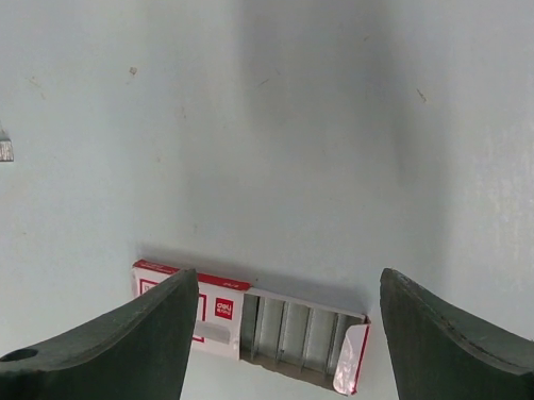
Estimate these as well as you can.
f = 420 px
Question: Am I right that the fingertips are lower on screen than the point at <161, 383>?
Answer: no

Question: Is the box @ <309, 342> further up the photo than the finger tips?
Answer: no

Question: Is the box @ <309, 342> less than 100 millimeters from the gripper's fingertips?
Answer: yes

